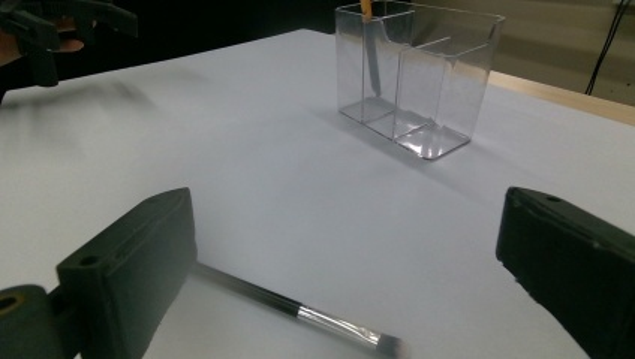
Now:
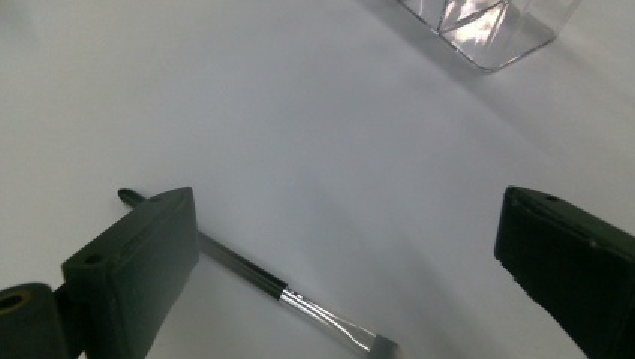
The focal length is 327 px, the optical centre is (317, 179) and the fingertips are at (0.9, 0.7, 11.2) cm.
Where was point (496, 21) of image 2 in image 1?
[429, 132]
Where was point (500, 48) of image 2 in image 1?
[435, 146]
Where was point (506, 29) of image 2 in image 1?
[436, 136]
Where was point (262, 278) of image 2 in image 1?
[276, 298]
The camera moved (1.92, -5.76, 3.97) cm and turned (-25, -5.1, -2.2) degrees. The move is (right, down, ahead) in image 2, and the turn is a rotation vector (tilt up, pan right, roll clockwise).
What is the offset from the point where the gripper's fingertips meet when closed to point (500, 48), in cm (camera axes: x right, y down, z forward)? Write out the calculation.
In image 1: (435, 146)
Lens distortion: small
Without the rotation = (435, 146) rotated by (25, 5.1, 2.2) degrees = (496, -14)
Shift in y = -14 − 48 = -62 px
Pixels from centre = -14 − 179 = -193 px
Depth = (focal length × move down − pixels from centre × move ahead) / shift = (327 × (-5.76) − (-193) × 3.97) / (-62) = (-1883.52 − (-766.21)) / (-62) = -1117.31 / (-62) = 18.0 cm
Right of the camera ≈ 10.3 cm
Down from the camera ≈ -7.2 cm
From the fingertips = (right, down, depth) − fingertips = (10.3, -7.2, 18.0) − (0.9, 0.7, 11.2) = (9.4, -7.9, 6.8) cm
Between the fingers? no
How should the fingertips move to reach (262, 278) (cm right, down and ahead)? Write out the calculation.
In image 1: (276, 298)
Lens distortion: small
Without the rotation = (276, 298) rotated by (25, 5.1, 2.2) degrees = (306, 149)
Shift in y = 149 − 278 = -129 px
Pixels from centre = 149 − 179 = -30 px
Depth = (focal length × move down − pixels from centre × move ahead) / shift = (327 × (-5.76) − (-30) × 3.97) / (-129) = (-1883.52 − (-119.1)) / (-129) = -1764.42 / (-129) = 13.7 cm
Right of the camera = (x − centre x) × depth / focal length = (262 − 317) × 13.7 / 327 = -2.3 cm
Down from the camera = (y − centre y) × depth / focal length = (278 − 179) × 13.7 / 327 = 4.1 cm
From the fingertips = (right, down, depth) − fingertips = (-2.3, 4.1, 13.7) − (0.9, 0.7, 11.2) = (-3.2, 3.4, 2.5) cm
Between the fingers? no
